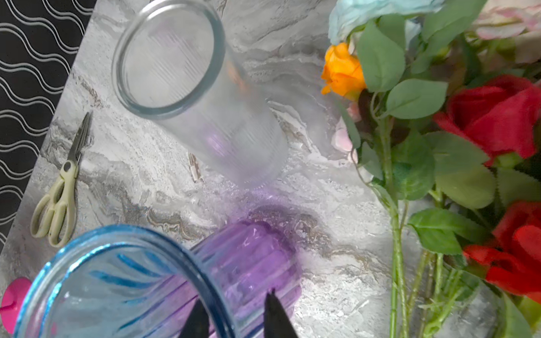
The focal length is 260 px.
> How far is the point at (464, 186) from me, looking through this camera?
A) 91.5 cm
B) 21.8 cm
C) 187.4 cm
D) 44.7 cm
B
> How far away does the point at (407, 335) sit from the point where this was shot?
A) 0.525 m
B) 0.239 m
B
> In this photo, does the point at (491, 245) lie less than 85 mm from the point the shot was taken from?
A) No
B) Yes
A
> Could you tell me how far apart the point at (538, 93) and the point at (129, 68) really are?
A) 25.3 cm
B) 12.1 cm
A
